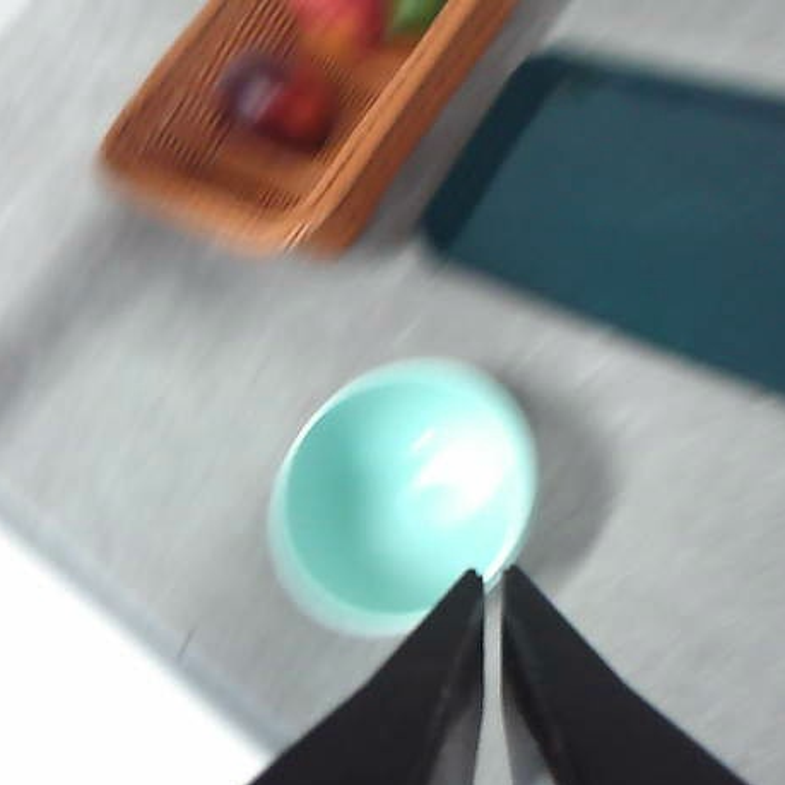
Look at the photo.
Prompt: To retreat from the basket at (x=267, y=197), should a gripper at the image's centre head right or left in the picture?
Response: right

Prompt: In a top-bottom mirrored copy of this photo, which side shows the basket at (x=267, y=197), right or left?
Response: left

